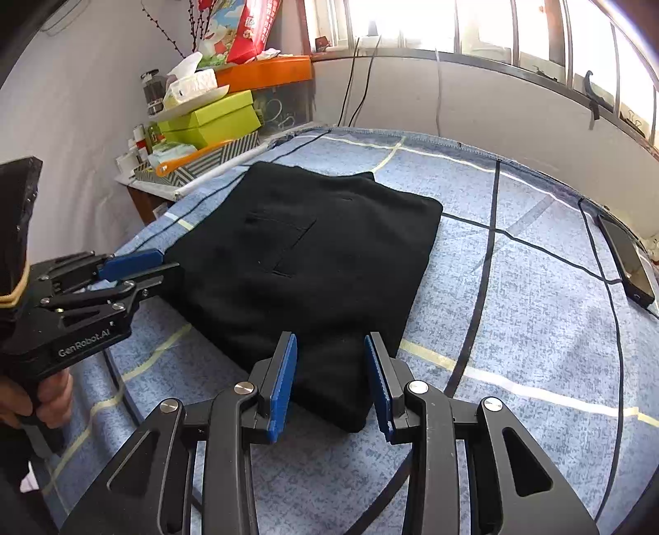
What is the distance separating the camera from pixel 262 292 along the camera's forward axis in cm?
14.7

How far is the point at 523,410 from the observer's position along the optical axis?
0.10 metres

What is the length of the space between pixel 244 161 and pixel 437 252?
1.484 feet

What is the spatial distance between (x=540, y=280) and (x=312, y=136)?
446mm

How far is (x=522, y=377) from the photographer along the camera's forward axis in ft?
0.38

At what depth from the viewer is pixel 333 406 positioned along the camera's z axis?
0.343 feet

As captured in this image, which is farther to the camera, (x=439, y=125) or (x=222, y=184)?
(x=439, y=125)

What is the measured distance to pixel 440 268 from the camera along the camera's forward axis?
18.4 centimetres

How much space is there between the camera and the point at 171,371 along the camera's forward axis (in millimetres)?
139

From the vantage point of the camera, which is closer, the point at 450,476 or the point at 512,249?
the point at 450,476

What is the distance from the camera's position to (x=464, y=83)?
380 mm

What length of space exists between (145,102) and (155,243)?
94.3 centimetres

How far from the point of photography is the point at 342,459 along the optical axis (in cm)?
10.1

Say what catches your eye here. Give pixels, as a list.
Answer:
- dark phone (626, 263)

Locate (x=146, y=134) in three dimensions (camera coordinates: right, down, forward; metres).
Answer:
(-0.663, -0.520, 0.642)

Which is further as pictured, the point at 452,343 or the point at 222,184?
the point at 222,184

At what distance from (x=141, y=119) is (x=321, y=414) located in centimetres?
114.9

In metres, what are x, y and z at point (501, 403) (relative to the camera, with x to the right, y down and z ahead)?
(0.057, 0.042, 0.061)
